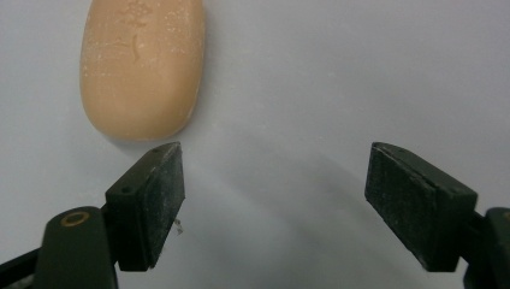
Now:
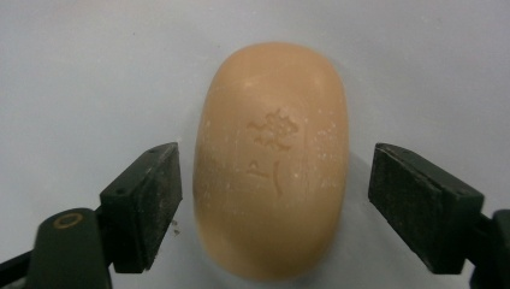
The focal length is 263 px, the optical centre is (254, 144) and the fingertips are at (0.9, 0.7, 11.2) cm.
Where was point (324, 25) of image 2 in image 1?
out of view
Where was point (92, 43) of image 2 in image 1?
out of view
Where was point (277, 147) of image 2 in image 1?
[136, 24]
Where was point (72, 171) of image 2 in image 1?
out of view
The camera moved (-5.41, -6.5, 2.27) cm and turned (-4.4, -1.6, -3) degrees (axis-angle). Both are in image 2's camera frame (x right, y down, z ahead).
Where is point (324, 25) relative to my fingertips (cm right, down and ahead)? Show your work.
Same point in image 1: out of view, so can't triangulate
Depth ≈ 11.8 cm
Right of the camera = (x - centre x) · depth / focal length = (324 - 254) · 11.8 / 263 = 3.1 cm
Down from the camera = (y - centre y) · depth / focal length = (25 - 144) · 11.8 / 263 = -5.3 cm
Offset = (right, down, depth) - fingertips = (3.1, -5.3, 11.8) - (0.9, 0.7, 11.2) = (2.2, -6.0, 0.6) cm
Between the fingers? no
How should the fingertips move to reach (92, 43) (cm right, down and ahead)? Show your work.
Same point in image 1: out of view, so can't triangulate
Depth ≈ 12.8 cm
Right of the camera = (x - centre x) · depth / focal length = (92 - 254) · 12.8 / 263 = -7.9 cm
Down from the camera = (y - centre y) · depth / focal length = (43 - 144) · 12.8 / 263 = -4.9 cm
Offset = (right, down, depth) - fingertips = (-7.9, -4.9, 12.8) - (0.9, 0.7, 11.2) = (-8.8, -5.6, 1.6) cm
Between the fingers? no
